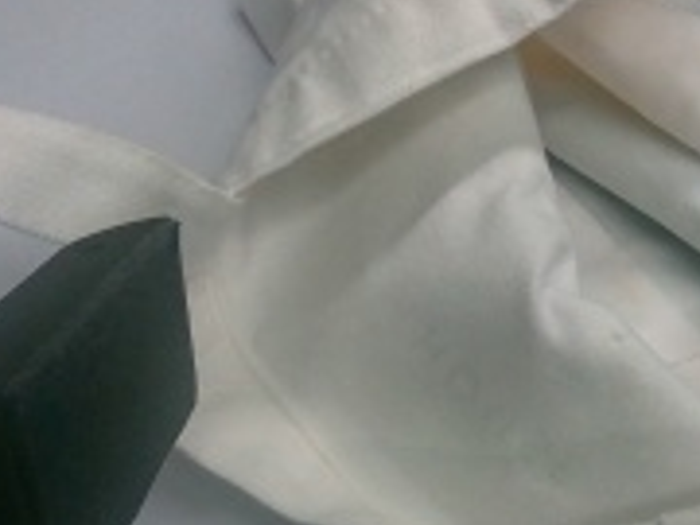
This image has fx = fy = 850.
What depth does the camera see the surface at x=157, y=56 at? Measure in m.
About 0.315m.
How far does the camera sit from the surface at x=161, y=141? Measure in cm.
Approximately 28.8cm.
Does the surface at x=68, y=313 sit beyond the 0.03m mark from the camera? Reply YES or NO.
YES.
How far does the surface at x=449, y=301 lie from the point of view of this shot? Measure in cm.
Around 20.2cm.
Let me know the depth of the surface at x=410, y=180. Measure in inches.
I'd say 8.7in.
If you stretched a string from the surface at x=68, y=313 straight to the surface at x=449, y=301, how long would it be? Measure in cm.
Around 13.8cm.
